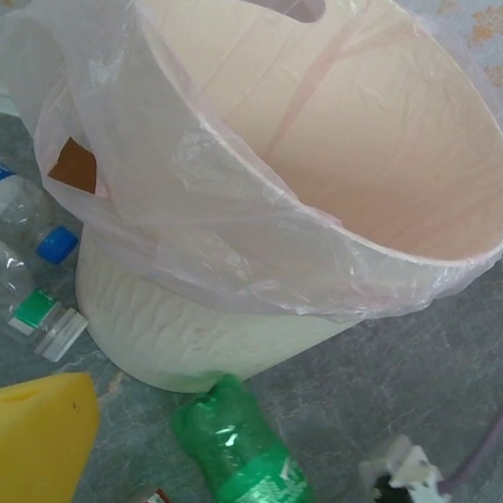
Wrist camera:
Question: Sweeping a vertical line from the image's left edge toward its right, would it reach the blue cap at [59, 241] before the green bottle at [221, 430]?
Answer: yes

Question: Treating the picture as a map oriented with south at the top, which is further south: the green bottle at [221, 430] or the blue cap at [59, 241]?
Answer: the blue cap

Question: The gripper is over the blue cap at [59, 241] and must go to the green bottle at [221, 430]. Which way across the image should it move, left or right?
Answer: right

